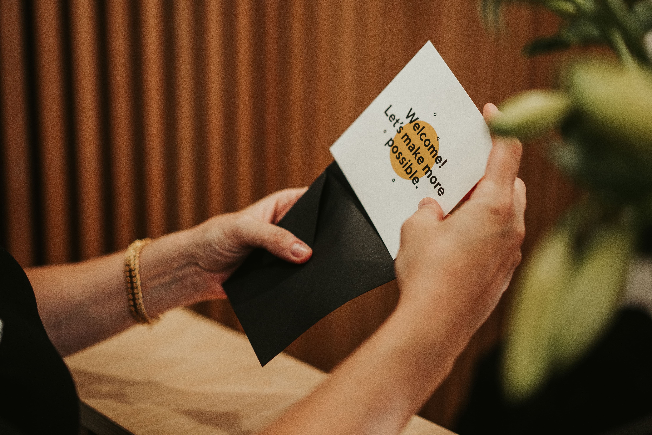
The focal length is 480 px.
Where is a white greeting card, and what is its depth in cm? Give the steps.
Pixel: (414, 145)
Opposite edges: (375, 227), (450, 70)
Apparent size = sqrt((450 - 375)**2 + (227 - 70)**2) = 174 px
True size ~ 12.5 cm
Distance from the camera = focal length * true size / apparent size = 480 * 12.5 / 174 = 34.5 cm
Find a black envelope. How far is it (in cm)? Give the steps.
Pixel: (317, 279)
Opposite edges: (248, 338), (362, 207)
Apparent size = sqrt((362 - 248)**2 + (338 - 207)**2) = 174 px
True size ~ 13.6 cm
Distance from the camera = focal length * true size / apparent size = 480 * 13.6 / 174 = 37.5 cm
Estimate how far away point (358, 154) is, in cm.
39.3
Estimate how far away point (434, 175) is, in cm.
33.3
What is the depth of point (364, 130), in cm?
38.7
